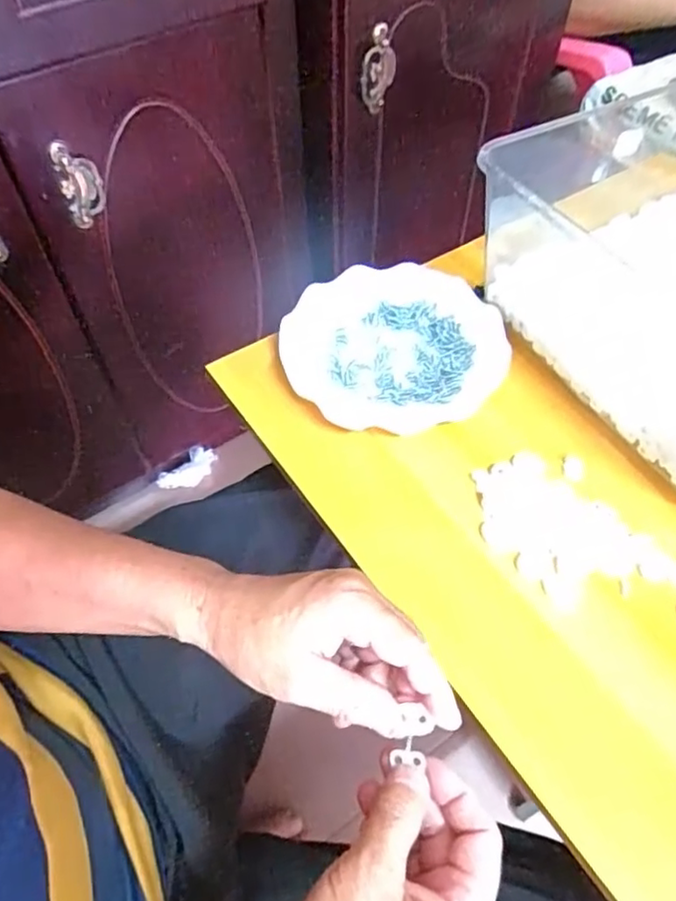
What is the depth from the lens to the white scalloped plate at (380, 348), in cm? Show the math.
Opposite edges: (277, 348), (511, 348)
True size parallel to the image plane ~ 19.7 cm
Apparent size = 511 - 277 = 234 px
Focal length ~ 620 px
Depth = focal length * true size / apparent size = 620 * 19.7 / 234 = 52.2 cm
